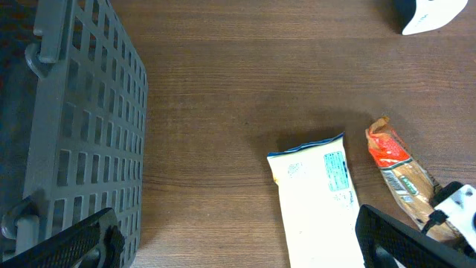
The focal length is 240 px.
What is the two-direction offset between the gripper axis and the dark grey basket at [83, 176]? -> 14.0 cm to the left, then 5.6 cm down
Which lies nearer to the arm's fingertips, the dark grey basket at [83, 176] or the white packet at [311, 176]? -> The dark grey basket
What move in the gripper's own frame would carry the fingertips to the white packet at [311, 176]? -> 11.3 cm to the right, then 15.4 cm down, then 24.3 cm forward
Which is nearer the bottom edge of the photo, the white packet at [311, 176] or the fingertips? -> The fingertips
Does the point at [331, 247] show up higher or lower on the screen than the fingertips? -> Lower
